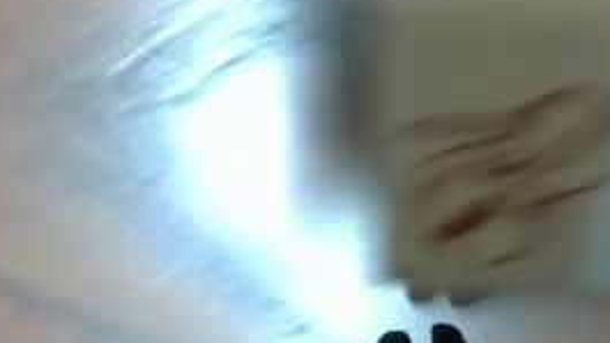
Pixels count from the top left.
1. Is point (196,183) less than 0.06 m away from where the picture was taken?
No
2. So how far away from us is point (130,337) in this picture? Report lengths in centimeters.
The depth is 12.0 cm.
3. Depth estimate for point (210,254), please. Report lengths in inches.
I'd say 4.3 in.
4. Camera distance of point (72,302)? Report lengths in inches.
The camera is 4.7 in from point (72,302).
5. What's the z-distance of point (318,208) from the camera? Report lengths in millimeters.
102 mm.
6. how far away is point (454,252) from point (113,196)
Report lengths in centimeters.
Roughly 5.8 cm.
